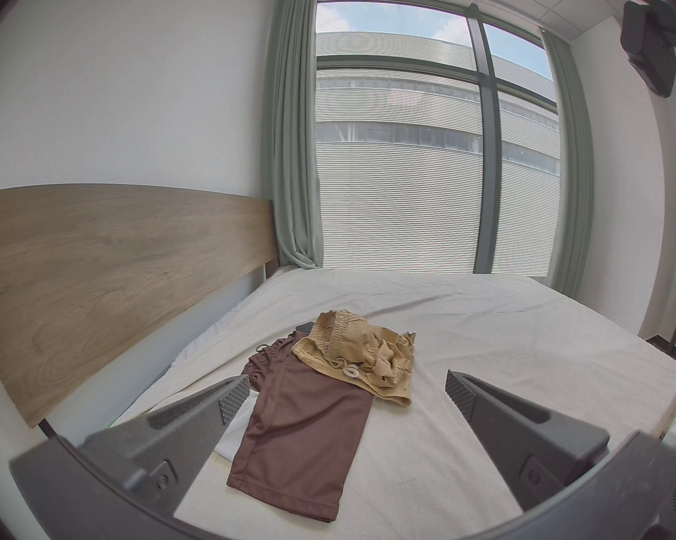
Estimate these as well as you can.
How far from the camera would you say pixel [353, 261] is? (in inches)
62 in
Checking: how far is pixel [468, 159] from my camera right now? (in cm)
136 cm
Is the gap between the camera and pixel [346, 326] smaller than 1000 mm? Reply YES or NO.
YES
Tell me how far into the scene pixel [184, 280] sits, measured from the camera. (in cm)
59 cm
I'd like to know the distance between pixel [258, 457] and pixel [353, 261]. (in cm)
140 cm
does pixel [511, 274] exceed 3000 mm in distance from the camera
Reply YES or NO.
NO
